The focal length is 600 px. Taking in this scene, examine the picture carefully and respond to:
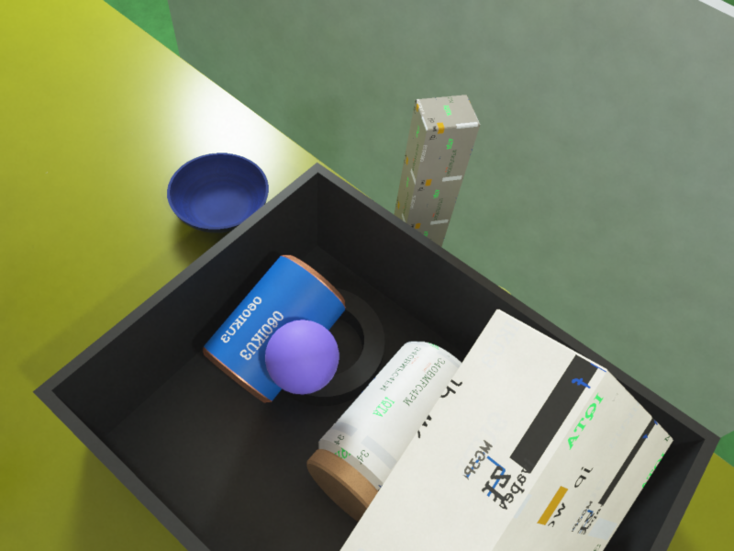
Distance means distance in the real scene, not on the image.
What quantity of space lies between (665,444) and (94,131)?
0.679m

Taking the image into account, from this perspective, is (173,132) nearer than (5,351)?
No

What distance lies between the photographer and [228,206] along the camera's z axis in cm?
66.8

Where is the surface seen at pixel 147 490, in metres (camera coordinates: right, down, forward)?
(-0.144, 0.141, 0.391)

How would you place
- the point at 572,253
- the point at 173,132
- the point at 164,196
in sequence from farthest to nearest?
the point at 572,253
the point at 173,132
the point at 164,196

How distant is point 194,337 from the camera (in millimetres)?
547

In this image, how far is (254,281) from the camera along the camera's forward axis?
1.899 ft

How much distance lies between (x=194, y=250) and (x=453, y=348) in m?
0.292

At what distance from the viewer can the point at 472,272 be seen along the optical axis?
0.504m

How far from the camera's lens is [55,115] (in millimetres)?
727

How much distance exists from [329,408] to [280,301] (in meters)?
0.126

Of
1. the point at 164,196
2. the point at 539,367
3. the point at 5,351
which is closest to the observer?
the point at 539,367

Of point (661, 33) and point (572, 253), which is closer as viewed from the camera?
point (661, 33)

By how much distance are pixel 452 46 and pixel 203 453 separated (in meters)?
0.713

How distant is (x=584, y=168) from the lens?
2.965ft

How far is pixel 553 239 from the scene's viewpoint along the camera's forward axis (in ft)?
3.421

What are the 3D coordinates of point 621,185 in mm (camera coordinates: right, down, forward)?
(375, -133, 877)

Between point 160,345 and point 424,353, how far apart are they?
0.224 m

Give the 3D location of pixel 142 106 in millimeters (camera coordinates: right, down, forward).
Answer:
(-281, -211, 746)

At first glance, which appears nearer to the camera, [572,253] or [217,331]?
[217,331]

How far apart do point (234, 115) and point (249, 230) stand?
295mm

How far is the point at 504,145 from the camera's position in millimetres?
986

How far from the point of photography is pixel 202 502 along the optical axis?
499 mm
